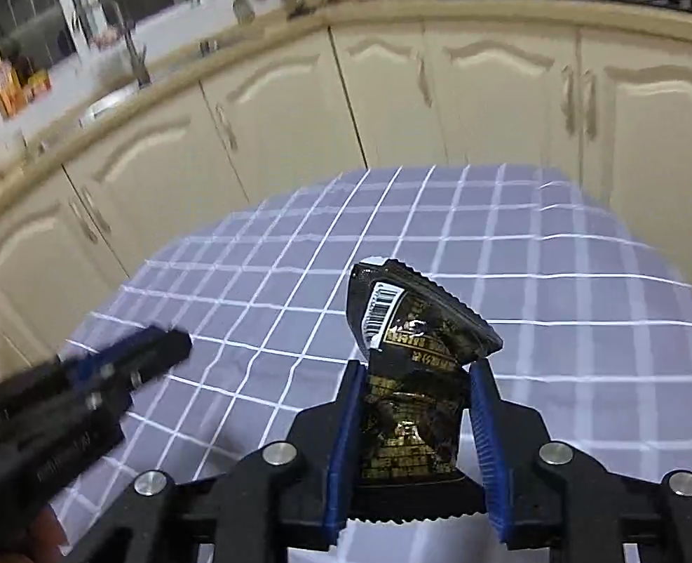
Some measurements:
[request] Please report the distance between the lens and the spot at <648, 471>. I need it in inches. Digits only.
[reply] 5.8
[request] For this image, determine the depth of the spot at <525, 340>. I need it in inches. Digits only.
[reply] 8.9
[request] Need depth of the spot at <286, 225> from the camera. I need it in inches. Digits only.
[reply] 15.7
